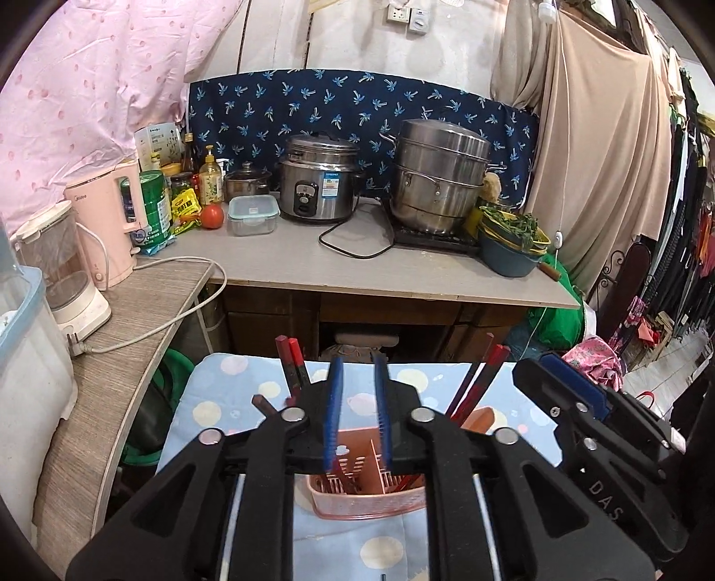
[request] is the counter at x=313, y=264 closer than 30in to the camera
[reply] Yes.
[request] Is the blue dotted cloth at x=232, y=401 or the steel steamer pot at x=441, y=178 the nearer one?
[reply] blue dotted cloth
[request] Give the depth of the tomato at x=212, y=216 relative to the camera. Use inches.
[reply] 28.0
[request] How far from the camera would you say point x=561, y=314 is in inches?
[reply] 32.1
